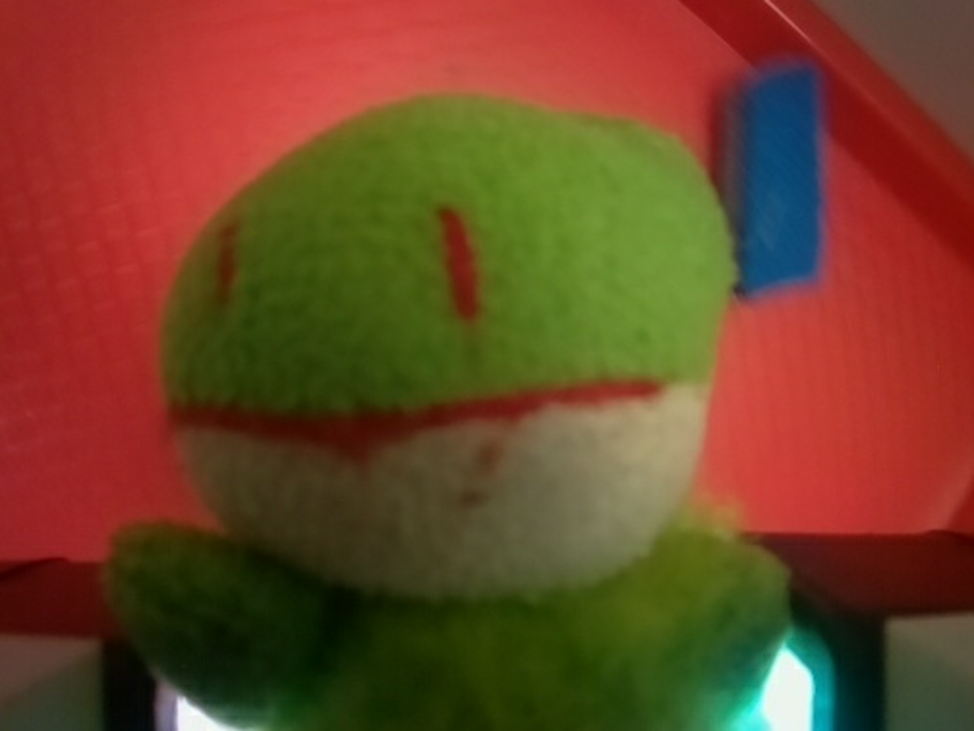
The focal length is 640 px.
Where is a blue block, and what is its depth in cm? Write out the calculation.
Location: (777, 176)
Edge pixels: (770, 62), (770, 292)
Size in the image = 292 - 62 = 230 px
True size ≈ 7.7 cm
Distance = focal length * true size / size in the image = 640 * 7.7 / 230 = 21.4 cm
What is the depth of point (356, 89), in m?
0.191
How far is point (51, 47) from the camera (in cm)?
17.0
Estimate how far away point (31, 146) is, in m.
0.173
